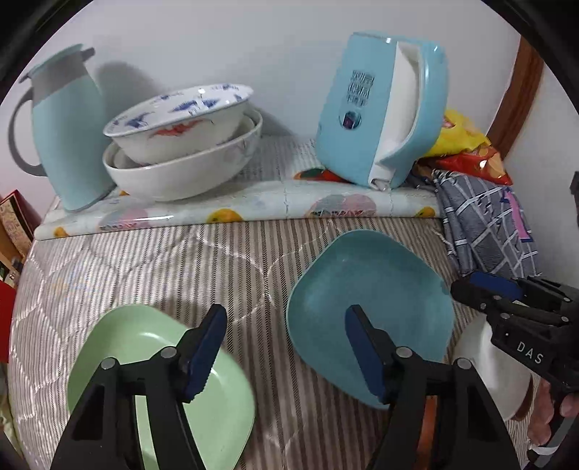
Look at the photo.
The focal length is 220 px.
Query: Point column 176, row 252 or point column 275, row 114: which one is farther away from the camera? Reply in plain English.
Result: Point column 275, row 114 is further away.
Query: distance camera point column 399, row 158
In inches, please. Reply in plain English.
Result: Maybe 7.5 in.
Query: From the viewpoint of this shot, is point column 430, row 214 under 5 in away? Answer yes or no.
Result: no
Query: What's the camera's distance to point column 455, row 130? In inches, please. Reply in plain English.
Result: I'd say 10.0 in.
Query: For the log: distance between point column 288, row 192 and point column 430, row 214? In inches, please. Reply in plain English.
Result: Just about 7.6 in.
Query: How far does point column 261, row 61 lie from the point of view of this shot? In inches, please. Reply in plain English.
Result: It's about 9.4 in away.
